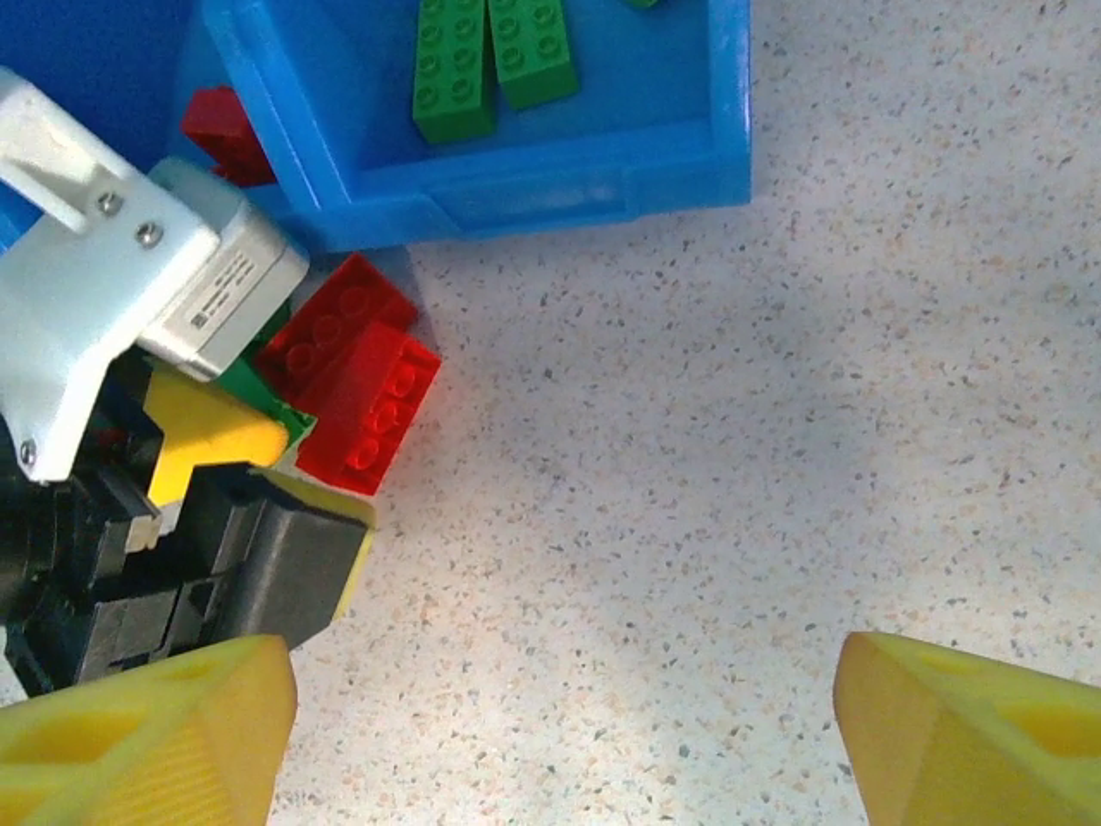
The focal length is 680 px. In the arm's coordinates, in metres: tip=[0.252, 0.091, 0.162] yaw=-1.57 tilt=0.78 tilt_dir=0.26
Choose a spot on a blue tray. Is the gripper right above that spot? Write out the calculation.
Blue tray: pixel (518, 197)
Going straight down, the gripper lands at: (670, 638)
Error right in the picture ≈ -0.040 m
Error up in the picture ≈ 0.152 m
Picture right, in the arm's axes = (cos(yaw), sin(yaw)) = (cos(-1.57), sin(-1.57)) = (0.001, -1.000)
Picture up, in the arm's axes = (-sin(yaw), cos(yaw)) = (1.000, 0.001)
Move = error right * picture right + error up * picture up = -0.040 * (0.001, -1.000) + 0.152 * (1.000, 0.001) = (0.152, 0.040) m
New position = tip + move = (0.252, 0.091) + (0.152, 0.040) = (0.404, 0.131) m
Length of the move = sqrt(0.152^2 + 0.040^2) = 0.157 m
Lined up (within 0.02 m)? 0.157 >= 0.02, so no
